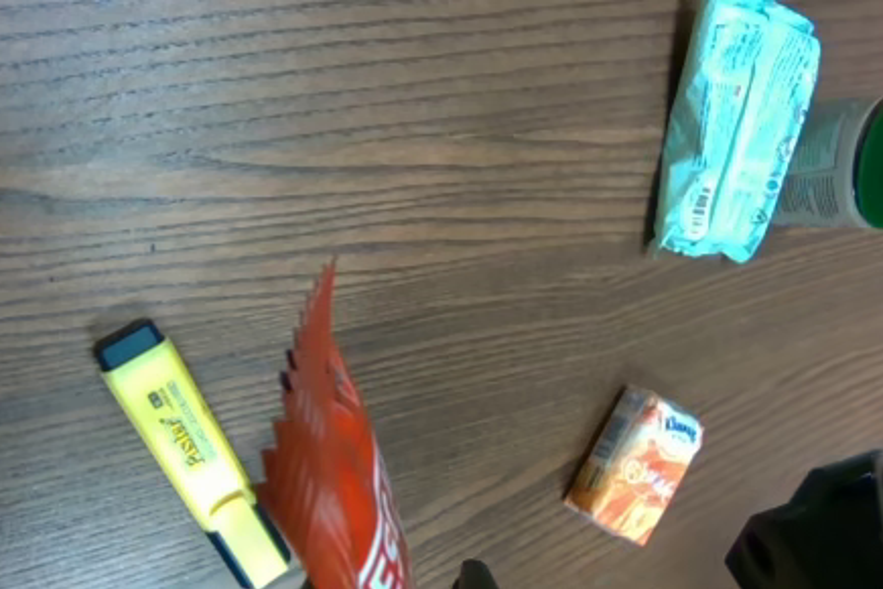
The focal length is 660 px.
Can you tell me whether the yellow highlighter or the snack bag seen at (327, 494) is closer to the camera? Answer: the snack bag
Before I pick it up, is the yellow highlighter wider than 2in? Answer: no
